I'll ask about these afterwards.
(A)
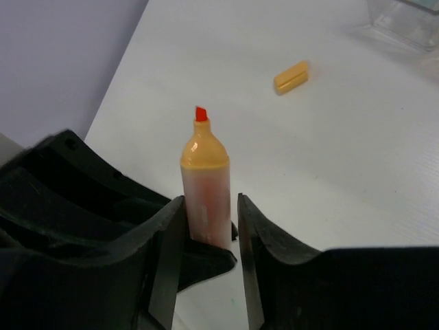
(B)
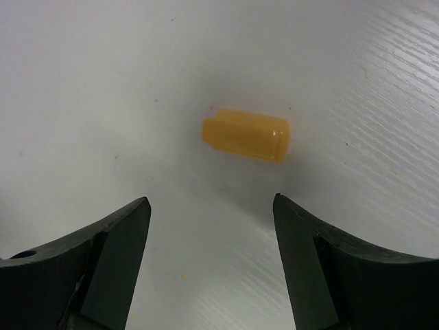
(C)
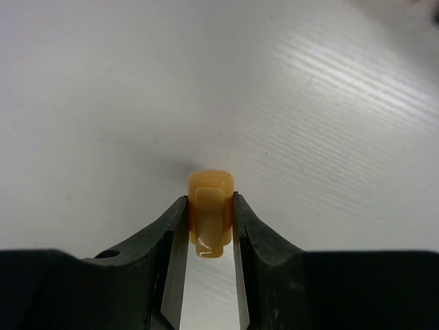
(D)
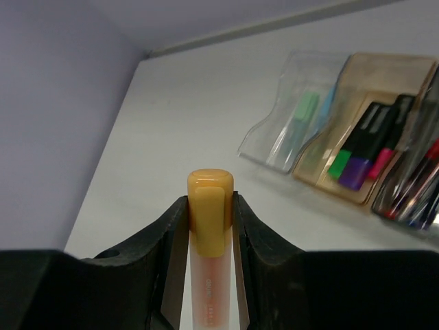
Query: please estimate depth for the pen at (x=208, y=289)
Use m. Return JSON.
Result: {"answer_m": 0.162}
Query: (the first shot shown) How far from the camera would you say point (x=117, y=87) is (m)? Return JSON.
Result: {"answer_m": 0.553}
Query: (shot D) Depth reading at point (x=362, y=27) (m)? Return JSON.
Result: {"answer_m": 0.384}
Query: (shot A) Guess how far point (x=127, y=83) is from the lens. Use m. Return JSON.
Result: {"answer_m": 0.533}
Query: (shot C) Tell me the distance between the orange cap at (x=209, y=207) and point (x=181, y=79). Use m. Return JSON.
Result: {"answer_m": 0.085}
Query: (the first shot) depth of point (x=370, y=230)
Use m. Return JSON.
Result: {"answer_m": 0.263}
